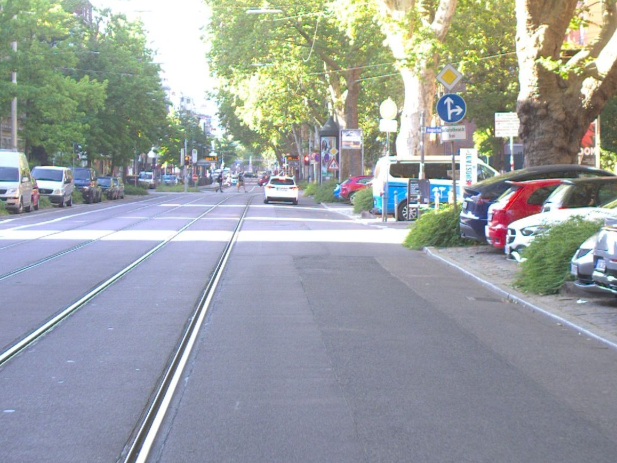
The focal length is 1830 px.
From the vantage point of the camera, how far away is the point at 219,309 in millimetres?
20899

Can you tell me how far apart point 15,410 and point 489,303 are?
38.8ft

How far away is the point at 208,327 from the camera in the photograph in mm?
18488

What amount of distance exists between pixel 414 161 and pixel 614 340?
3991 cm

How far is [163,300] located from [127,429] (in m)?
10.8

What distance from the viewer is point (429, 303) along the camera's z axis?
22.5m

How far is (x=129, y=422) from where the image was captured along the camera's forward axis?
11319 mm

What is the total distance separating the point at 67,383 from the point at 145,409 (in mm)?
1692

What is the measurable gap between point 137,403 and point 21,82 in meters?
56.5

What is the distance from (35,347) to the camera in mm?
16021

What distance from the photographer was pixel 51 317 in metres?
19.2

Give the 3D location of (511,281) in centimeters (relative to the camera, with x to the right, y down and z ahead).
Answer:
(294, 72, 2657)

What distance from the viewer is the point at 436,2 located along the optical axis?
235 ft

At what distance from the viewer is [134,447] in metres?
10.2

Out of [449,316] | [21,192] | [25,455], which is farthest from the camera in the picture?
[21,192]

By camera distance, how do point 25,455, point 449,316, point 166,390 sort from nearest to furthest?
point 25,455, point 166,390, point 449,316

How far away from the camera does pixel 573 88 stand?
36901 millimetres

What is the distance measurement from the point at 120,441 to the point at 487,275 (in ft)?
60.2

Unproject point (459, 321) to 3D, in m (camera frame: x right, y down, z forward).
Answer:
(1.63, 0.96, 19.75)

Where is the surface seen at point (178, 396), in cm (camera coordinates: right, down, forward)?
(-91, 116, 1288)

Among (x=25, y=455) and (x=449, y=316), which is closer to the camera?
(x=25, y=455)
